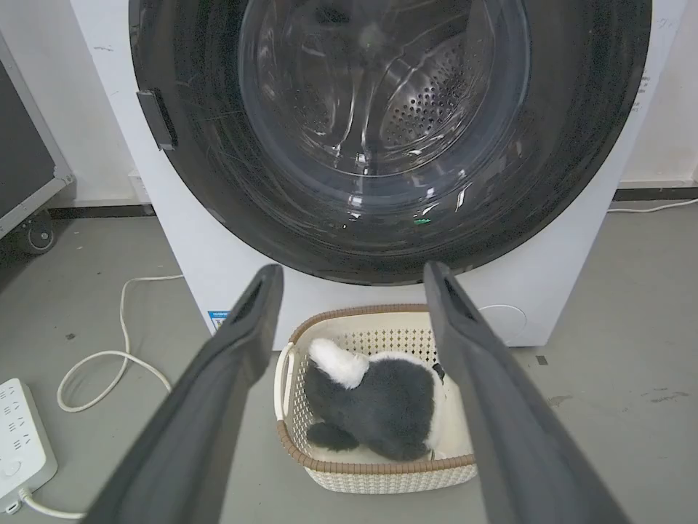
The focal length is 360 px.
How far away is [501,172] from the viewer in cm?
39.9

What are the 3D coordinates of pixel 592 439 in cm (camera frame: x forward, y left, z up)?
(53.1, -37.8, -27.7)

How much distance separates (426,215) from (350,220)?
9.8 cm

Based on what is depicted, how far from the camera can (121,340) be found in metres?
0.758

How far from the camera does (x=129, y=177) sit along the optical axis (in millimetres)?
1069

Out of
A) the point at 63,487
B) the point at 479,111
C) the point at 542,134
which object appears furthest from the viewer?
the point at 63,487

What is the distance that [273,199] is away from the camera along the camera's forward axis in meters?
0.436

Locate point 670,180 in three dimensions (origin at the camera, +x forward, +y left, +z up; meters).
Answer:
(0.965, -0.939, 0.237)

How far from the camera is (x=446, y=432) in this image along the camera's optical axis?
0.486 metres

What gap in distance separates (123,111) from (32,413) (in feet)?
1.889

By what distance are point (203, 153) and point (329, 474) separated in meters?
0.391

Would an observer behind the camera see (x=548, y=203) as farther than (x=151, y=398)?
No

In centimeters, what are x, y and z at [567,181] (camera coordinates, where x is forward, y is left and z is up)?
(37.6, -24.0, 8.8)

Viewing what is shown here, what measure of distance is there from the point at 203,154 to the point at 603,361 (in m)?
0.740

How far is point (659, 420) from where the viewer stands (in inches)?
21.29

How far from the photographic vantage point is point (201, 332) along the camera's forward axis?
0.753m

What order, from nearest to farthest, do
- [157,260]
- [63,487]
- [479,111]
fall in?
1. [479,111]
2. [63,487]
3. [157,260]

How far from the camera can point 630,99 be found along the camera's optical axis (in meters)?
0.315

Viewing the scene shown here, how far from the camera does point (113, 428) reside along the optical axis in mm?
611

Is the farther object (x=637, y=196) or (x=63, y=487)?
(x=637, y=196)

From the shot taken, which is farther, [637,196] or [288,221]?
[637,196]

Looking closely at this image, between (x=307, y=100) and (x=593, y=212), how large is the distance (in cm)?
39.3

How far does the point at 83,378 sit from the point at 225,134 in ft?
1.987
